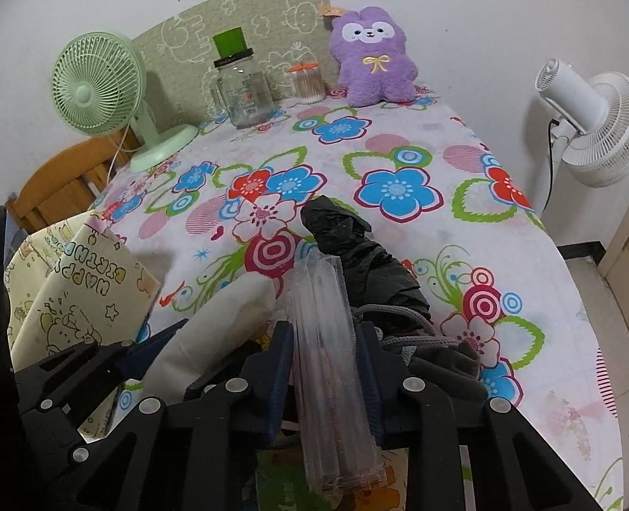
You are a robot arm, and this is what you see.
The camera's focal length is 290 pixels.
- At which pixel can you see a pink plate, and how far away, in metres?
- There isn't a pink plate in this view.
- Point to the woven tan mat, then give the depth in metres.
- I don't see any woven tan mat in this image.
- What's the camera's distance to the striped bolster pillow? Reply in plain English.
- I'd need a view that shows the striped bolster pillow, and this one doesn't.
